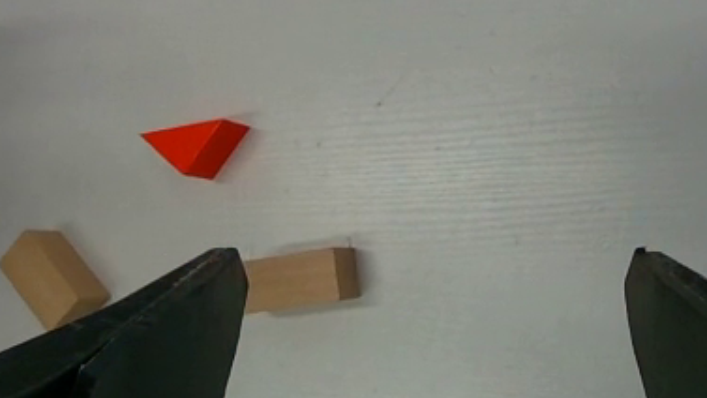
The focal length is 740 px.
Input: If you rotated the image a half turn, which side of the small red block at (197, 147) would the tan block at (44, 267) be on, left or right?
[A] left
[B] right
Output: [B] right
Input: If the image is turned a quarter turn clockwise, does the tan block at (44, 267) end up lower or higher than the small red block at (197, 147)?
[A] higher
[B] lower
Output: [A] higher
